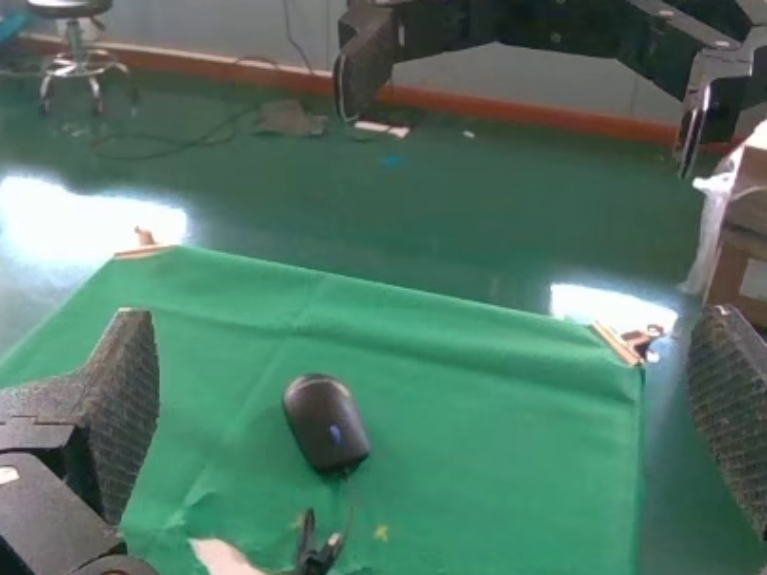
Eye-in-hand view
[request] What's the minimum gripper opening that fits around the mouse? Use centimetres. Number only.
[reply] 6
